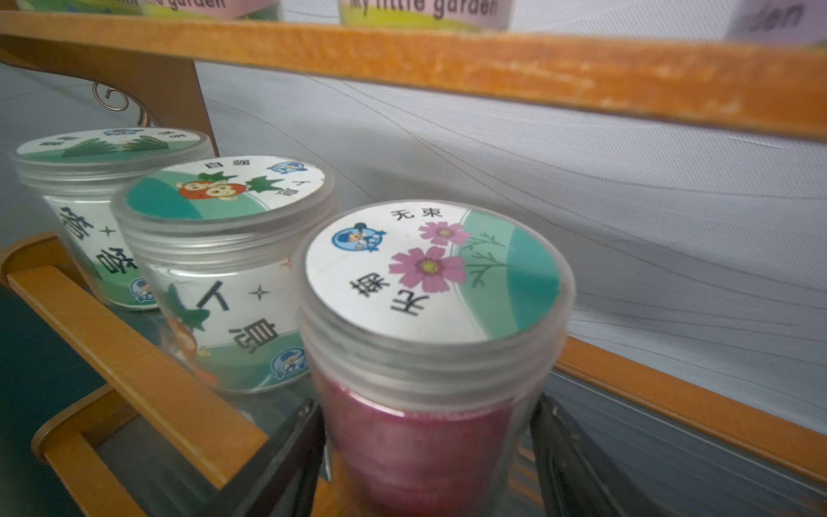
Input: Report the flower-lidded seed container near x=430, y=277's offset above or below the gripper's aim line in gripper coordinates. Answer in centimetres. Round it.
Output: Move 5 centimetres up.
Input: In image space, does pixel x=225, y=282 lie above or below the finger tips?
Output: In the image, pixel x=225, y=282 is above the finger tips.
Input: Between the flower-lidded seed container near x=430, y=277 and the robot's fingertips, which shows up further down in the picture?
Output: The robot's fingertips are further down in the picture.
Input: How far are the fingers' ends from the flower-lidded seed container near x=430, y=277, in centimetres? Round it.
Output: Estimated at 5 centimetres.
